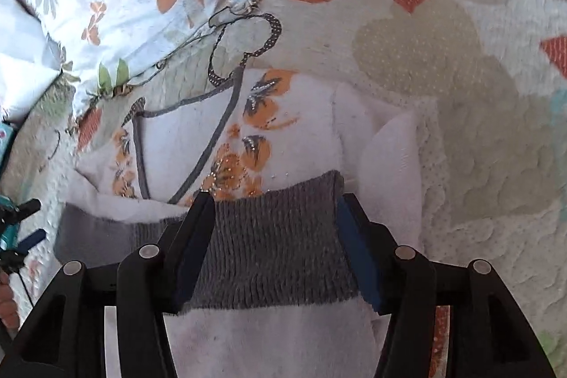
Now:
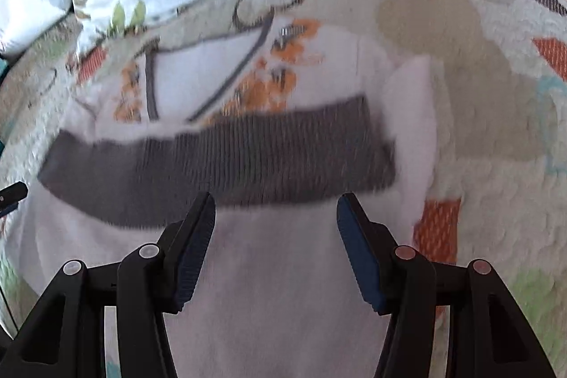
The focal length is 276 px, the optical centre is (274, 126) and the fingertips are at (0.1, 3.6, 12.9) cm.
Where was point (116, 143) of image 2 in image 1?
[114, 220]
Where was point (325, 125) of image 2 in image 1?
[295, 213]
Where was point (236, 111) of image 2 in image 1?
[213, 190]
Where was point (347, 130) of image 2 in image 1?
[317, 220]
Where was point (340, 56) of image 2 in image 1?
[316, 113]
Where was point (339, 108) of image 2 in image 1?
[310, 189]
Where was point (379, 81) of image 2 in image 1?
[358, 143]
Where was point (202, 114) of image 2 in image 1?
[185, 192]
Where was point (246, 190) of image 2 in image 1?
[220, 289]
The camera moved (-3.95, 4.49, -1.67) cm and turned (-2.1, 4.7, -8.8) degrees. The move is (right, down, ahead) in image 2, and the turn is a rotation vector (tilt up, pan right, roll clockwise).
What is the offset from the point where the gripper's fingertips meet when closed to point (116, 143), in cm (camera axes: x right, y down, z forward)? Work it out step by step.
In image 1: (114, 220)
Lens distortion: too large to triangulate
Depth by eye ~ 24.8 cm
Right of the camera ~ -16.1 cm
Down from the camera ~ 1.8 cm
Offset = (right, down, depth) - fingertips = (-16.1, 1.8, 24.8) - (0.1, 3.6, 12.9) = (-16.2, -1.8, 11.9) cm
Would the fingertips close on that exact spot? no
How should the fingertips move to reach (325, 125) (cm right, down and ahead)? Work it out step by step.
In image 1: (295, 213)
Lens distortion: small
Without the rotation = (295, 213) rotated by (2.1, -4.7, 8.8) degrees = (260, 202)
Shift in y = 202 - 125 = 77 px
Pixels from centre = 202 - 126 = 76 px
Depth = (focal length * move down - pixels from centre * move ahead) / shift = (276 * 4.49 - 76 * (-1.67)) / 77 = (1239.24 - (-126.92)) / 77 = 1366.16 / 77 = 17.7 cm
Right of the camera = (x - centre x) * depth / focal length = (325 - 274) * 17.7 / 276 = 3.3 cm
Down from the camera = (y - centre y) * depth / focal length = (125 - 126) * 17.7 / 276 = -0.1 cm
Offset = (right, down, depth) - fingertips = (3.3, -0.1, 17.7) - (0.1, 3.6, 12.9) = (3.2, -3.7, 4.8) cm
Would the fingertips close on that exact spot? no
